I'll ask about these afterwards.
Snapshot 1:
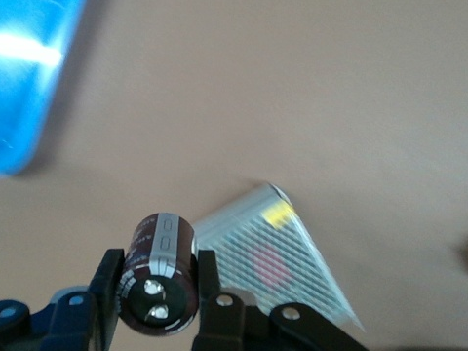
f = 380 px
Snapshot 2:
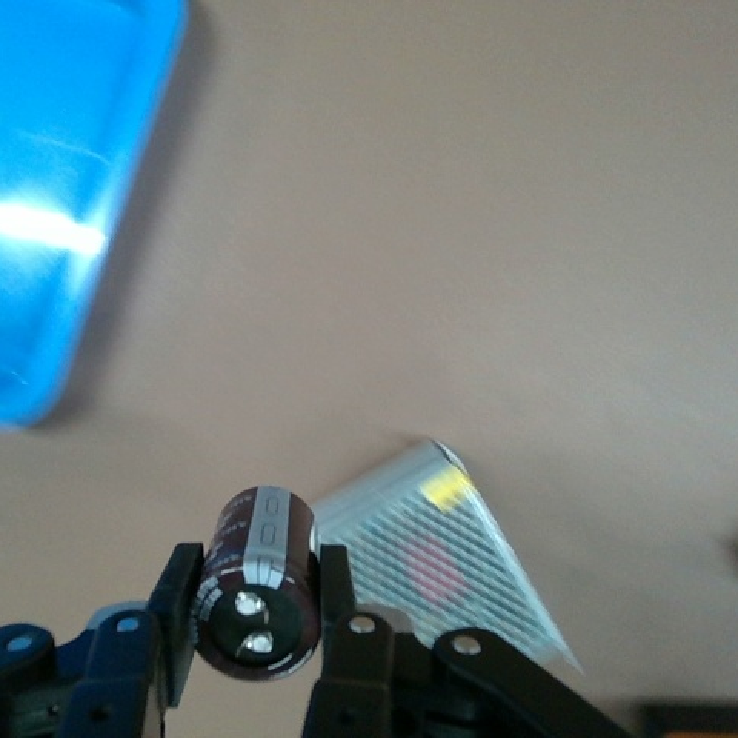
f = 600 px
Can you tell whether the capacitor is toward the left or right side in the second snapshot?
Left
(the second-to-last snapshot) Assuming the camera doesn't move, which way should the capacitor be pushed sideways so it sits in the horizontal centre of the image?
Right
